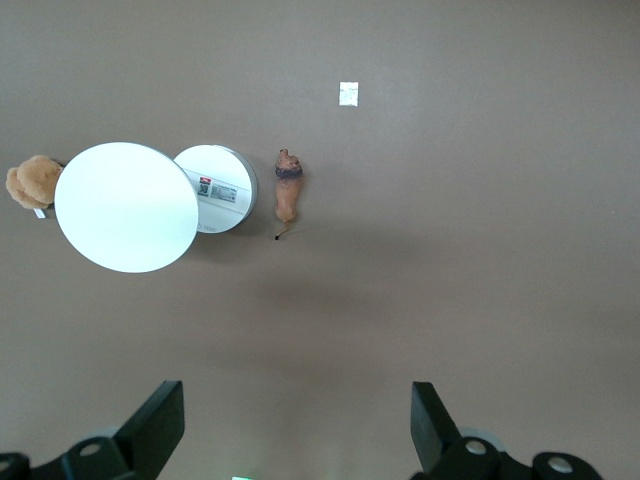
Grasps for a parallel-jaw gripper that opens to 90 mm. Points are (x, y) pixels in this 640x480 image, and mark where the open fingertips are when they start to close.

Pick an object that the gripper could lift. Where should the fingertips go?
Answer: [[270, 187], [307, 192]]

